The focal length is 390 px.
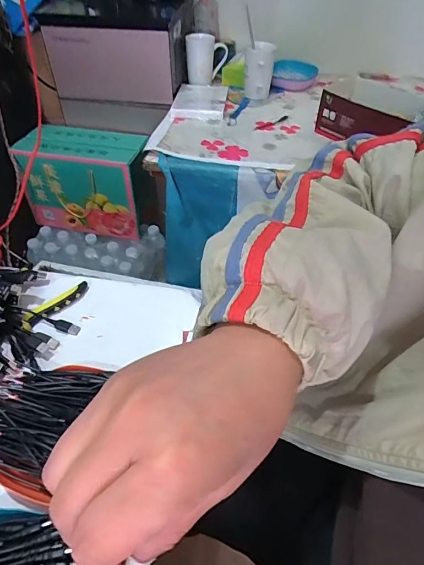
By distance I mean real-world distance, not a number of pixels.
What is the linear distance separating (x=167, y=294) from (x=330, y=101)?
1.857ft

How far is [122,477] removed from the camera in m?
0.144

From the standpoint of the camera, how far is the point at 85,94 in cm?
97.4

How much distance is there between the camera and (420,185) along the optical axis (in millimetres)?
253

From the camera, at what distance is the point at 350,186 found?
28.3cm

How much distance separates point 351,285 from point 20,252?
101.5 cm

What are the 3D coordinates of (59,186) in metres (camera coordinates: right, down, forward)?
(-0.394, -0.247, 1.003)

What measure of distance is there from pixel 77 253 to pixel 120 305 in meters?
0.587

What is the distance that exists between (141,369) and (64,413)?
0.817 ft

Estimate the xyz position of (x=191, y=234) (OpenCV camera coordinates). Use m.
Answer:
(-0.047, -0.110, 0.900)

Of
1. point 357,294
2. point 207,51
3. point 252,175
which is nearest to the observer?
point 357,294

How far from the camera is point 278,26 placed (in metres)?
0.941

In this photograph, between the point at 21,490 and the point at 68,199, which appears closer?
the point at 21,490

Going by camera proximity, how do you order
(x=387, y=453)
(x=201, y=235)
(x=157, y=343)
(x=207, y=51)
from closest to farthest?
(x=387, y=453) → (x=157, y=343) → (x=201, y=235) → (x=207, y=51)

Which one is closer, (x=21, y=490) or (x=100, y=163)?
(x=21, y=490)

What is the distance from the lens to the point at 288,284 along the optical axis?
0.667ft

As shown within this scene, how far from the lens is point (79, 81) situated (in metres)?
0.949

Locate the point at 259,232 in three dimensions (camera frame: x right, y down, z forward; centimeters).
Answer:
(2.8, -3.0, 22.9)

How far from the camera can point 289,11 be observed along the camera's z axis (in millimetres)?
851

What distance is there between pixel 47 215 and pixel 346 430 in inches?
40.21

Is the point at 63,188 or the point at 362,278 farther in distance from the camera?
the point at 63,188

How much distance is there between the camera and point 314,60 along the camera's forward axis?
1053 mm

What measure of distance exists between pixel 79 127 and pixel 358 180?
37.80 inches
